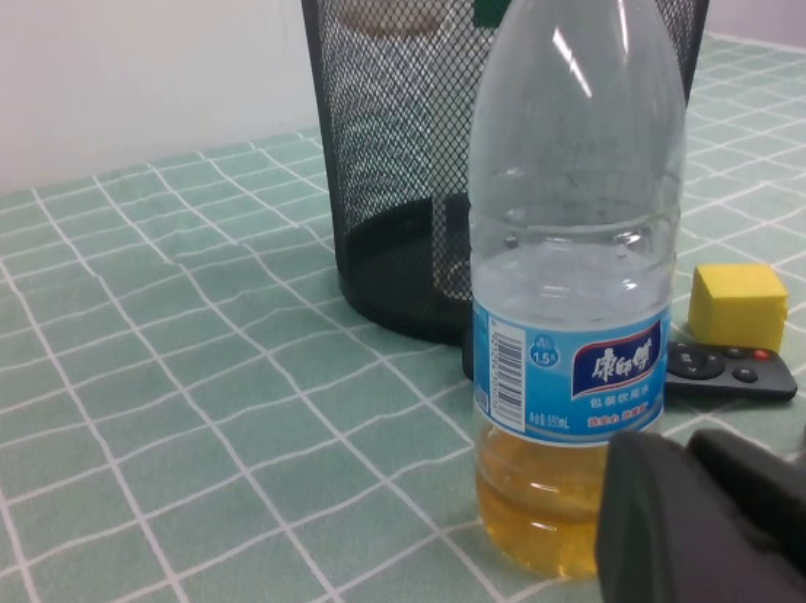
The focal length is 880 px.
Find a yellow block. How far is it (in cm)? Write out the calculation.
Position in the image: (739, 299)
Opposite edges: (734, 344), (742, 265)
Apparent span = √((742 − 734)² + (344 − 265)²) = 79 px
Actual span ≈ 4.0 cm
Distance from the camera = focal length × actual span ÷ apparent span = 880 × 4.0 ÷ 79 = 44.6 cm
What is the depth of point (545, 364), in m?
0.276
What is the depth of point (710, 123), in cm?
72.4
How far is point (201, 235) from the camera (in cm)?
61.5
